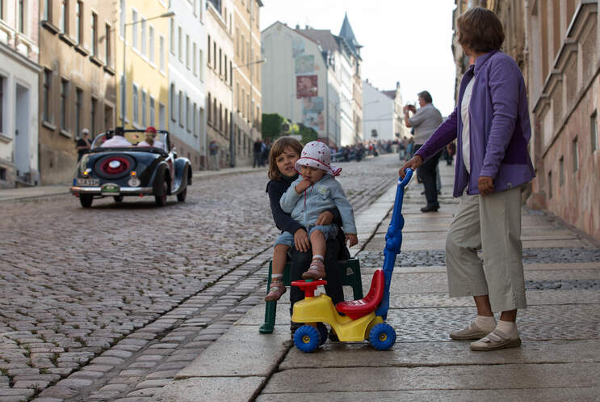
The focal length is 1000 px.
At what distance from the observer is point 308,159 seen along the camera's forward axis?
5.65m

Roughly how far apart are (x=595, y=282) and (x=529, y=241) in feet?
12.2

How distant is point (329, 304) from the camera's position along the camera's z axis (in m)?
5.47

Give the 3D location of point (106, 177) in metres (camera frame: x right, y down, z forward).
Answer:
(-3.63, -0.44, 18.74)

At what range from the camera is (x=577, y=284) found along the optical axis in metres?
7.68

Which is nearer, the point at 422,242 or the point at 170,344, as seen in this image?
the point at 170,344

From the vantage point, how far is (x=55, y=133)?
33.2 m

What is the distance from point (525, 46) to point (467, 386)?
16.5 meters

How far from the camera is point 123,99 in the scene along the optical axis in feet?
131

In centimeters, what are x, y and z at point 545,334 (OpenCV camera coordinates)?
(139, 75, 564)

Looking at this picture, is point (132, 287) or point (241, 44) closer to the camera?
point (132, 287)

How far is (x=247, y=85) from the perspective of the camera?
255 feet

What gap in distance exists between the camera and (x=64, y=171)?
34.0 metres

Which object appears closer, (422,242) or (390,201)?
(422,242)

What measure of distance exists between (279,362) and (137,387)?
756mm

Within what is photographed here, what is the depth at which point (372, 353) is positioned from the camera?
533 centimetres

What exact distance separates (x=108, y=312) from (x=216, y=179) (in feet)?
92.2

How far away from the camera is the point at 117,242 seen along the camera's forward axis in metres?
12.7

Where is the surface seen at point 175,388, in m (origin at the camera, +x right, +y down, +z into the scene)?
(-0.57, 0.86, 4.57)

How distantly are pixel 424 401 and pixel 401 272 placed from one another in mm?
4760

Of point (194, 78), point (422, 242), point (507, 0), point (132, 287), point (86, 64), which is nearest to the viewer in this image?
point (132, 287)

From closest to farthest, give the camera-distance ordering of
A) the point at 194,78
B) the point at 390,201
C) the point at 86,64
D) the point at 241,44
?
the point at 390,201
the point at 86,64
the point at 194,78
the point at 241,44

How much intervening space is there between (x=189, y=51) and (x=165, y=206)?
126 ft
